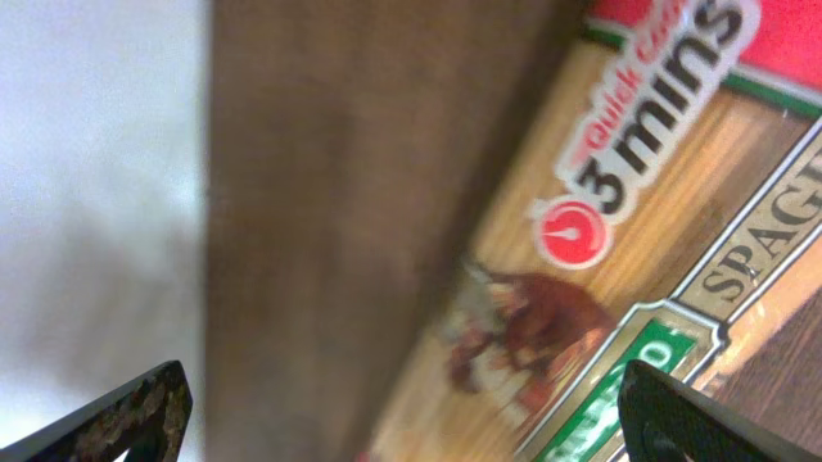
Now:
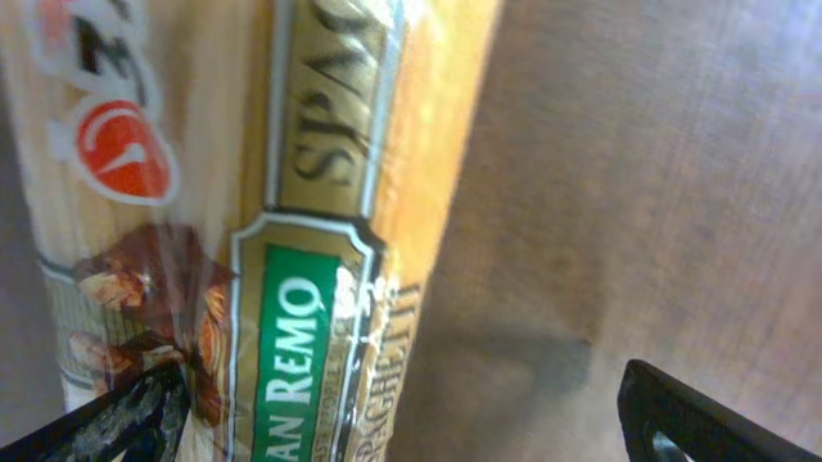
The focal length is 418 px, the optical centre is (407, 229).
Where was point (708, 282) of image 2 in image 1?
out of view
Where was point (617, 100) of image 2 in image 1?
out of view
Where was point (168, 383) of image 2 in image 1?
on the gripper
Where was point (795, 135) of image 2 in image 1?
out of view
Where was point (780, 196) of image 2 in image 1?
out of view
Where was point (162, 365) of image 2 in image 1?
moved
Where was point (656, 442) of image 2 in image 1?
on the gripper
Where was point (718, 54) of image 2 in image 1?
out of view
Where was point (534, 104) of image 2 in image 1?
out of view
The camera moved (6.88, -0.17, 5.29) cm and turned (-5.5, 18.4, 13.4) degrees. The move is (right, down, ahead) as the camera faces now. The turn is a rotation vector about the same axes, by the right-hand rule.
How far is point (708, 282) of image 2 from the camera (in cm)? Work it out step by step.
In image 1: out of view, so can't triangulate
Depth by eye ≈ 9.3 cm
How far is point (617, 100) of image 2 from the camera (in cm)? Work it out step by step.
In image 1: out of view, so can't triangulate
Depth by eye ≈ 8.2 cm
